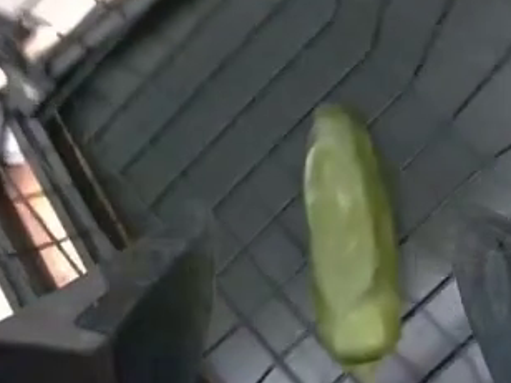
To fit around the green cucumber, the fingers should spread 4.2 cm.
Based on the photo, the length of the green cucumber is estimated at 13.9 cm.
